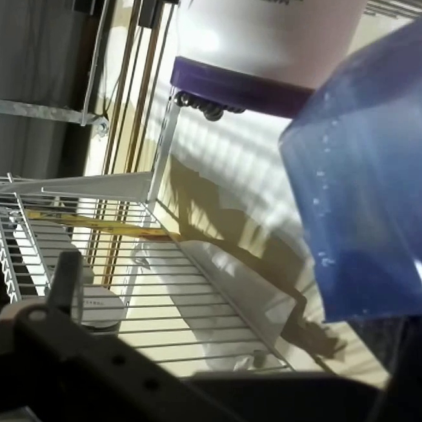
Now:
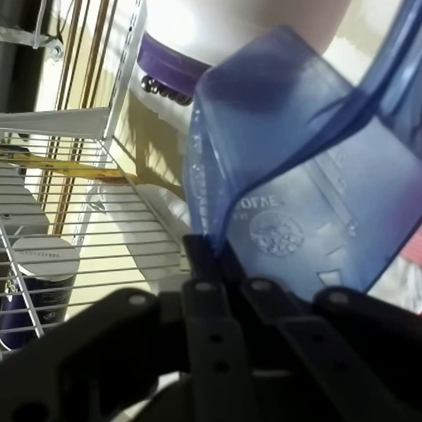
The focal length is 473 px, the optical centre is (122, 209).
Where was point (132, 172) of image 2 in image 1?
[175, 231]
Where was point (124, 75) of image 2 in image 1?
[165, 140]
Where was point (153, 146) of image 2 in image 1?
[195, 204]
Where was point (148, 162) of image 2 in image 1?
[191, 220]
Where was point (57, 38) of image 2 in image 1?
[103, 116]
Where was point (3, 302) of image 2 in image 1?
hidden
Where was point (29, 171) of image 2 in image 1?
[76, 229]
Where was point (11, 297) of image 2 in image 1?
hidden
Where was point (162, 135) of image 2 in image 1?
[204, 193]
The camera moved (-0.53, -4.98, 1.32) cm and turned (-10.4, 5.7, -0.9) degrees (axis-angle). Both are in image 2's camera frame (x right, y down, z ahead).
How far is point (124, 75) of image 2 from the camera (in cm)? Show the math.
Same point in image 1: (165, 140)
Lens distortion: small
With the camera's turn undone = (165, 140) rotated by (10.4, -5.7, 0.9) degrees = (120, 50)
Parallax in y = 50 − 75 = -25 px
Pixels from centre = 50 − 209 = -159 px
Depth = (focal length × move down − pixels from centre × move ahead) / parallax = (473 × (-4.98) − (-159) × 1.32) / (-25) = (-2355.54 − (-209.88)) / (-25) = -2145.66 / (-25) = 85.8 cm
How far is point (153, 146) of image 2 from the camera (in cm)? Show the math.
Same point in image 1: (195, 204)
Lens distortion: small
With the camera's turn undone = (195, 204) rotated by (10.4, -5.7, 0.9) degrees = (149, 118)
Parallax in y = 118 − 146 = -28 px
Pixels from centre = 118 − 209 = -91 px
Depth = (focal length × move down − pixels from centre × move ahead) / parallax = (473 × (-4.98) − (-91) × 1.32) / (-28) = (-2355.54 − (-120.12)) / (-28) = -2235.42 / (-28) = 79.8 cm
